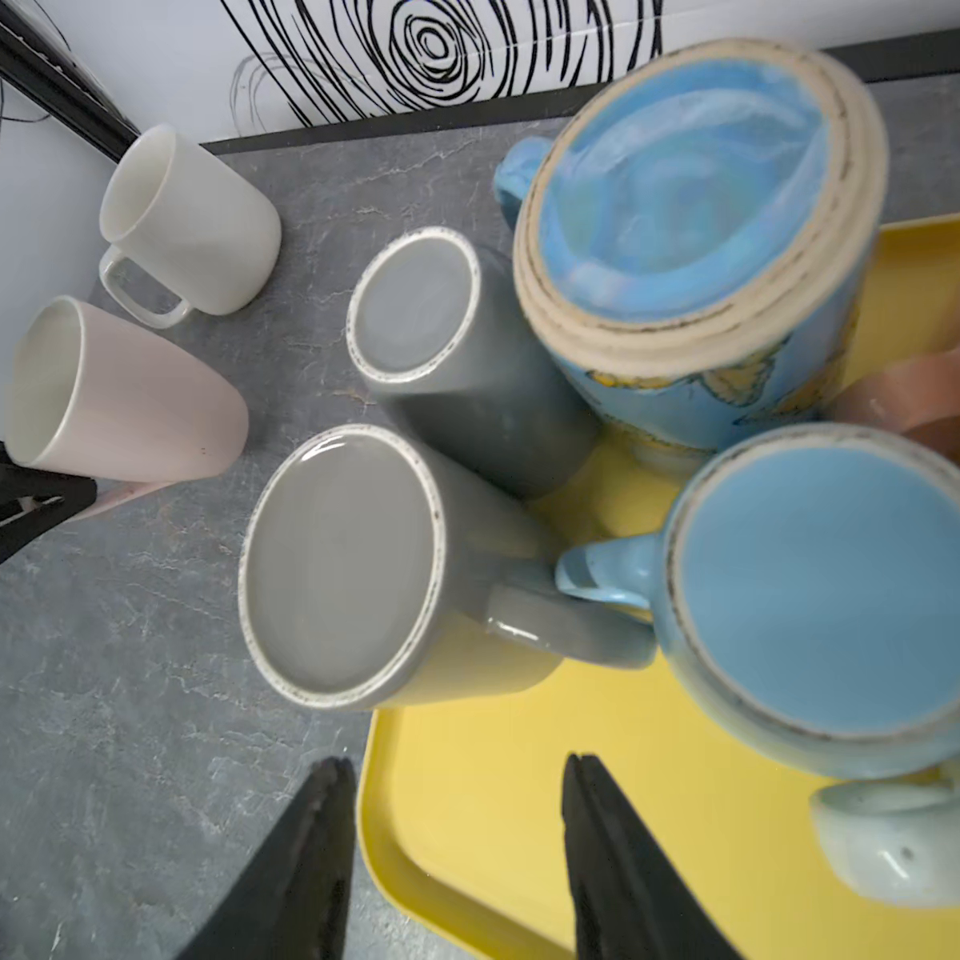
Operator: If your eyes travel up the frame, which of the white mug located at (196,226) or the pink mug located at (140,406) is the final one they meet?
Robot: the white mug
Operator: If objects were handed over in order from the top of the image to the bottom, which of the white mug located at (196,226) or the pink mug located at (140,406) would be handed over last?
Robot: the pink mug
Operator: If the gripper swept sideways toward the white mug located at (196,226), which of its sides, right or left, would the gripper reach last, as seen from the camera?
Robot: left
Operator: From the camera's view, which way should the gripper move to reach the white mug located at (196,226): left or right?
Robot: left
